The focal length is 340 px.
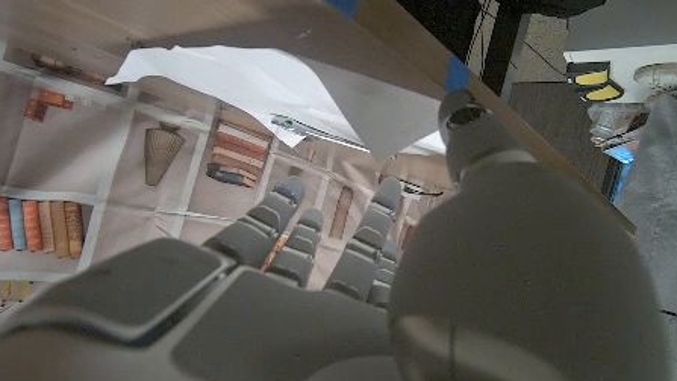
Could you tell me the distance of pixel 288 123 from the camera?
512mm

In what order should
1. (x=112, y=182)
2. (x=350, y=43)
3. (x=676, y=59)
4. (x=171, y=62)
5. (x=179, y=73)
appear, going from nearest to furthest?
1. (x=350, y=43)
2. (x=171, y=62)
3. (x=179, y=73)
4. (x=112, y=182)
5. (x=676, y=59)

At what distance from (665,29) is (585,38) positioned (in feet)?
0.721

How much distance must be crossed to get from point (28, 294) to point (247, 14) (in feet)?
2.682

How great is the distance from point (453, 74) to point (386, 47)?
5.7 cm

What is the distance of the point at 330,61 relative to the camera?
0.688ft

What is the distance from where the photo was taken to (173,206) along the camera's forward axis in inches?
33.09

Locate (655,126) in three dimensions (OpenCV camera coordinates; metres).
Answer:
(1.157, -0.219, 1.112)

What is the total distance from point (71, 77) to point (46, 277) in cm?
36.5

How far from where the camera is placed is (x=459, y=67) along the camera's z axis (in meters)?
0.210

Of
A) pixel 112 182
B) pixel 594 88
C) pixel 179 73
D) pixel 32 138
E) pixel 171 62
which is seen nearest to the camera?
pixel 171 62

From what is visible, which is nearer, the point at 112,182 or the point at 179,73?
the point at 179,73

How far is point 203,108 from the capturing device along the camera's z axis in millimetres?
765

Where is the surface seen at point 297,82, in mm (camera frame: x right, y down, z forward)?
(-30, -79, 280)

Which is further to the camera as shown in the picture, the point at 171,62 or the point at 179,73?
the point at 179,73

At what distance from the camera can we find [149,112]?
786 mm

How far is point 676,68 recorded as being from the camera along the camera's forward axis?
102.9 cm

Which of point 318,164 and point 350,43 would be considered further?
point 318,164

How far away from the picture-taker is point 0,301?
708 millimetres

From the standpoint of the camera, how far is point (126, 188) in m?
0.788

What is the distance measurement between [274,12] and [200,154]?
738 mm

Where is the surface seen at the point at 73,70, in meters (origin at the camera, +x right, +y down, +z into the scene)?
(-0.487, -0.204, 0.709)

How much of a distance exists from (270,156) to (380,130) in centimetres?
82.2
